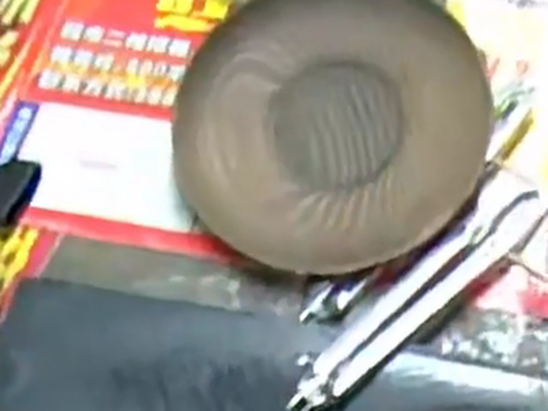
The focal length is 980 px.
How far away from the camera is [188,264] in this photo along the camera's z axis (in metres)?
0.363

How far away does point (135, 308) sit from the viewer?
1.140ft

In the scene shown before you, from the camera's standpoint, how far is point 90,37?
1.401 ft

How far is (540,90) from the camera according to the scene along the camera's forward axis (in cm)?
37.8

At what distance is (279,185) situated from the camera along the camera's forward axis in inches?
14.31

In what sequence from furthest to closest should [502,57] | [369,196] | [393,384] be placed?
[502,57], [369,196], [393,384]

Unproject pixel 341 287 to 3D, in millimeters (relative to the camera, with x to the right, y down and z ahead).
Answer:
(24, 29, 342)

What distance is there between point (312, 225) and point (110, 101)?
0.358 ft

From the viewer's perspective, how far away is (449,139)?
352 mm

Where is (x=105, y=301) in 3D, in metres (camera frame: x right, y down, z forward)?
(-0.059, 0.034, 0.350)

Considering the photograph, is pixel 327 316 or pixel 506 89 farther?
pixel 506 89

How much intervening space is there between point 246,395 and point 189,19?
0.178m

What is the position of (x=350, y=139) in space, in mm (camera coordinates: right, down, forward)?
(28, -25, 366)

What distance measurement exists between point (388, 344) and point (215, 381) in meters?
0.058

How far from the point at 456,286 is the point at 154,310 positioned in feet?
0.345

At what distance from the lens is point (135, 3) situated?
17.03 inches

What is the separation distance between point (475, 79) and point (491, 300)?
8.1cm

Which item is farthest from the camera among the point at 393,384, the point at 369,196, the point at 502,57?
the point at 502,57

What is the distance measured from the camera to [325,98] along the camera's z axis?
14.72 inches

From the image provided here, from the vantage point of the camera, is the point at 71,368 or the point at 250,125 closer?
the point at 71,368

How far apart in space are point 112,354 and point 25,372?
28mm

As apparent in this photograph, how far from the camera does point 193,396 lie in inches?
12.72
